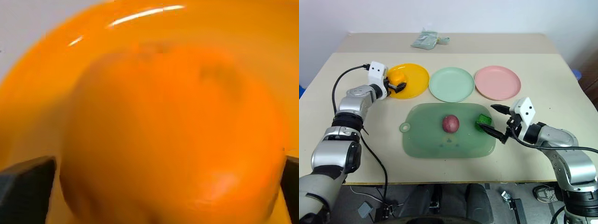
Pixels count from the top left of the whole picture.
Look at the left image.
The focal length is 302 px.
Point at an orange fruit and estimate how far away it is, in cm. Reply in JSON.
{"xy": [173, 154], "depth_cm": 7.2}
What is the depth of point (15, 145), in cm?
14.1
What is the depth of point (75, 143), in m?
0.082
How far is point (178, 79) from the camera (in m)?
0.082
